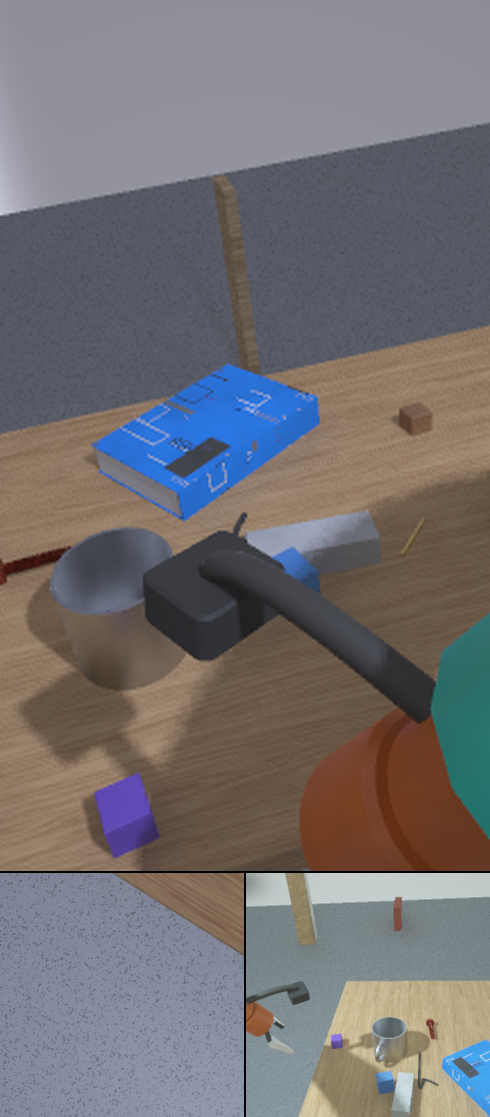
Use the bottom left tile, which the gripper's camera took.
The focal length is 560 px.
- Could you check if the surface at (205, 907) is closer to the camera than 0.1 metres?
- Nope.
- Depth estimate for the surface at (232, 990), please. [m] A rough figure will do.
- That's 1.00 metres.
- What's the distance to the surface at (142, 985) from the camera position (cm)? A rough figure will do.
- About 103 centimetres from the camera.
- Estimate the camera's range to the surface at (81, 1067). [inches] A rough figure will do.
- Approximately 42 inches.
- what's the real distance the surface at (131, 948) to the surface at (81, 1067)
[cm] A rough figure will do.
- Straight line: 24 centimetres.
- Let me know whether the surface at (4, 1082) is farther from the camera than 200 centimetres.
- Nope.
